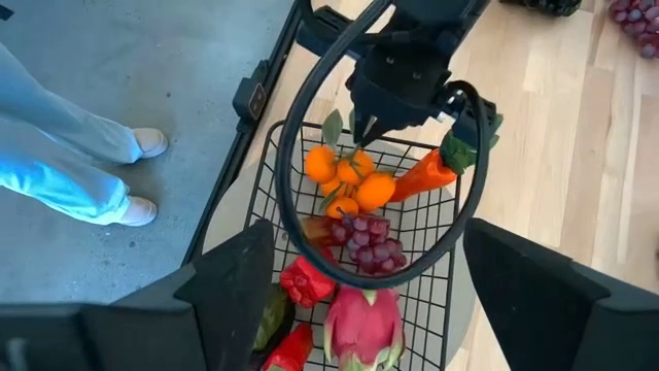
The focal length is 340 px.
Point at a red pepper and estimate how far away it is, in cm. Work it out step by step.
Position in the image: (307, 284)
Opposite edges: (285, 268), (323, 298)
Span in pixels = √((323 − 285)² + (298 − 268)²) = 48 px
Actual span ≈ 5.8 cm
Distance = focal length × actual span / span in pixels = 340 × 5.8 / 48 = 41.1 cm
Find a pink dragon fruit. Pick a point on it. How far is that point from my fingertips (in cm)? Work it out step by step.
Where the fingertips would meet: pixel (360, 243), depth ≈ 10.9 cm
Pink dragon fruit: pixel (365, 339), depth ≈ 34.3 cm
Forward = object depth − fingertip depth = 34.3 − 10.9 = 23.4 cm
Right of the fingertips ≈ 2.7 cm
Down from the fingertips ≈ 13.9 cm
Total distance = √(forward² + right² + down²) = √(23.4² + 2.7² + 13.9²) = 27.4 cm
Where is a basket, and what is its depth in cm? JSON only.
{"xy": [422, 215], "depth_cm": 48.4}
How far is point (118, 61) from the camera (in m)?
1.255
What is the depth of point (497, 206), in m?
0.492
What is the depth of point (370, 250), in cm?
39.4
